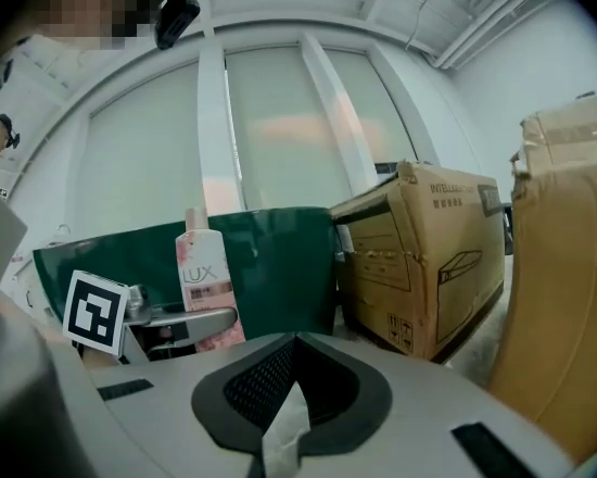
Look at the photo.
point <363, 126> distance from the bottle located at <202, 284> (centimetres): 156.7
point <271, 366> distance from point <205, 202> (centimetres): 97.7
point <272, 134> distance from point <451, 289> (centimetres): 127.7
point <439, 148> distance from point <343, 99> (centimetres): 97.4
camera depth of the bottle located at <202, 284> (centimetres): 17.9
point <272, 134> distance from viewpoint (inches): 41.8
